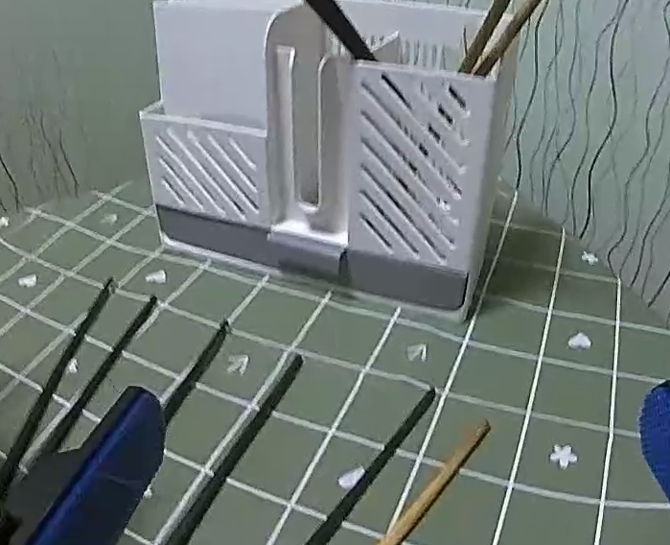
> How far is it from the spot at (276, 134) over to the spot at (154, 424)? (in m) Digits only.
0.277
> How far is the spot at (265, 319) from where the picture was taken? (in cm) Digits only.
38.3
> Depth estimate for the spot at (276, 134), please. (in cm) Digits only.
36.0
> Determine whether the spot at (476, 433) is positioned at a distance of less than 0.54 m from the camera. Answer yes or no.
yes
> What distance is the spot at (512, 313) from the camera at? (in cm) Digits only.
38.8
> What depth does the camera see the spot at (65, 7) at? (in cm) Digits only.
77.8
